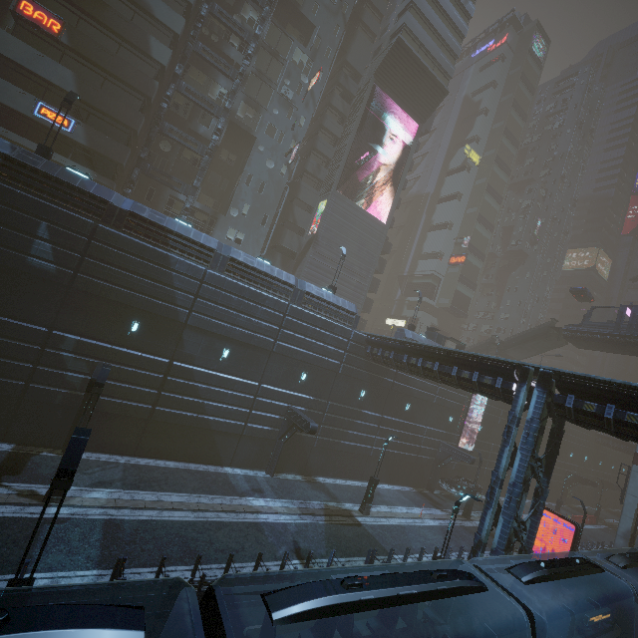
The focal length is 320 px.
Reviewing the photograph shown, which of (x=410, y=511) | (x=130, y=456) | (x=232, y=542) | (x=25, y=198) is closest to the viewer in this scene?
(x=232, y=542)

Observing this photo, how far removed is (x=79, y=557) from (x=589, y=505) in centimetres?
7168

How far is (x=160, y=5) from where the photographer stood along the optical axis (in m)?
25.5

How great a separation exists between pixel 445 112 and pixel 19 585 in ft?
293

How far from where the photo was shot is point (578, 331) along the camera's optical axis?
35.5 metres

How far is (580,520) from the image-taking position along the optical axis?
129ft

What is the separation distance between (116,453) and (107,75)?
27508 mm

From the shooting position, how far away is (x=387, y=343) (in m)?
24.1

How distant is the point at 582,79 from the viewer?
227 ft

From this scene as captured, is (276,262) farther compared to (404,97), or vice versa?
(404,97)

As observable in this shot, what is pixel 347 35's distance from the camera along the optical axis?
1537 inches

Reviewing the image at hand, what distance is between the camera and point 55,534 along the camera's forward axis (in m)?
11.6

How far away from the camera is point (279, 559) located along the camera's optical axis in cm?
1434

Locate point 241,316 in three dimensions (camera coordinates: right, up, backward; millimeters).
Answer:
(-5109, 165, -21094)

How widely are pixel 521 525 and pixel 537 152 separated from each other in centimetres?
8201

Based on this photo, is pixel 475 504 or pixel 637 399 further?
pixel 475 504

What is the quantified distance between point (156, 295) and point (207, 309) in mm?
3001

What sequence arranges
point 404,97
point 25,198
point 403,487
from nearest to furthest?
point 25,198 < point 403,487 < point 404,97

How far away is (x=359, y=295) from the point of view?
39469 millimetres

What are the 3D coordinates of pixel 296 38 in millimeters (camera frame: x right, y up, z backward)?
(-2520, 31531, -35844)

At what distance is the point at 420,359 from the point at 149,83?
98.4 feet

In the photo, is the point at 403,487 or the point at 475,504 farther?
the point at 475,504

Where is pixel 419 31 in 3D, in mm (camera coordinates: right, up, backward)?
(11581, 33245, -36875)
